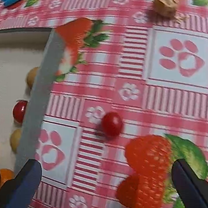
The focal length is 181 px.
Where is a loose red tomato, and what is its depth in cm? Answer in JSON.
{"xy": [111, 122], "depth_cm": 16.4}
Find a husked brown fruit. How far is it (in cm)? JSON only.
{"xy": [166, 5], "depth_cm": 16.3}
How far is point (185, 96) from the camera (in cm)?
16.7
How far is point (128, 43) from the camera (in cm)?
19.1
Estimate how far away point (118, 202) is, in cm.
16.5
